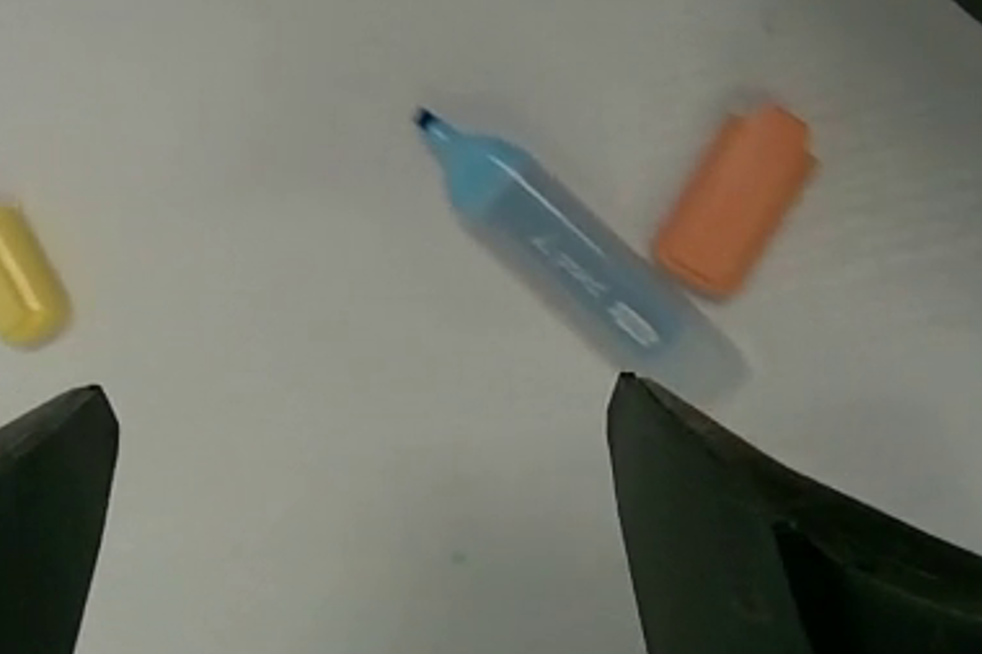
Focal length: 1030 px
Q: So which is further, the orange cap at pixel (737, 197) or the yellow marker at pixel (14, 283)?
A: yellow marker
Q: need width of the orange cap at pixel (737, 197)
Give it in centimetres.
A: 2.2
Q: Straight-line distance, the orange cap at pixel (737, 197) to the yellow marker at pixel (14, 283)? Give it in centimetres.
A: 20.3
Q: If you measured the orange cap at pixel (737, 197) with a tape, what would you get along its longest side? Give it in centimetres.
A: 4.5
